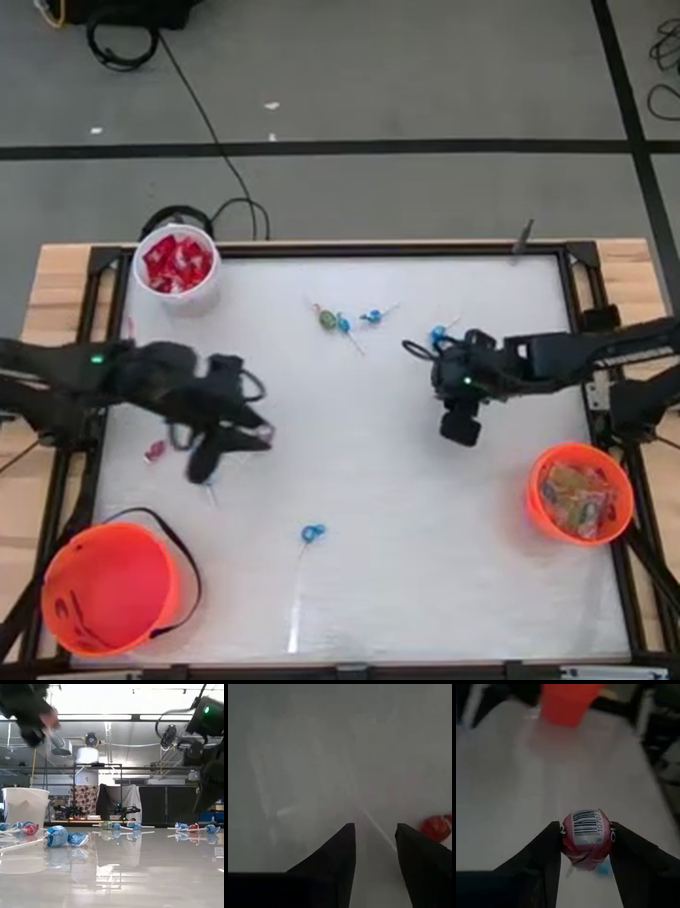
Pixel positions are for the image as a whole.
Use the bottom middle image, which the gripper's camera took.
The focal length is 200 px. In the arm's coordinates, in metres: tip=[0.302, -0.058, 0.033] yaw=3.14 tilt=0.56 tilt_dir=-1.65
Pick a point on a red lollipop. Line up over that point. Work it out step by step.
Red lollipop: pixel (438, 826)
Where the gripper would land: (369, 833)
Error right in the image ≈ 0.045 m
Error up in the image ≈ 0.004 m
Image right, in the arm's axes = (cos(yaw), sin(yaw)) = (cos(3.14), sin(3.14)) = (-1.000, 0.002)
Image up, in the arm's axes = (-sin(yaw), cos(yaw)) = (-0.002, -1.000)
Move = error right · image right + error up · image up = 0.045 · (-1.000, 0.002) + 0.004 · (-0.002, -1.000) = (-0.045, -0.004) m
Goal = tip + move = (0.302, -0.058) + (-0.045, -0.004) = (0.257, -0.062) m
Length of the move = √((-0.045)² + (-0.004)²) = 0.045 m
Lined up before moving (within 0.02 m)? 0.045 ≥ 0.02, so no
